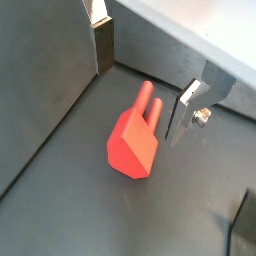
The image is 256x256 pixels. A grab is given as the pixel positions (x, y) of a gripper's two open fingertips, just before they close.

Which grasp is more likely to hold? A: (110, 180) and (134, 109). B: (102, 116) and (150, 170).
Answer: A

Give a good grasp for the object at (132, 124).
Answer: [[120, 180], [143, 115]]

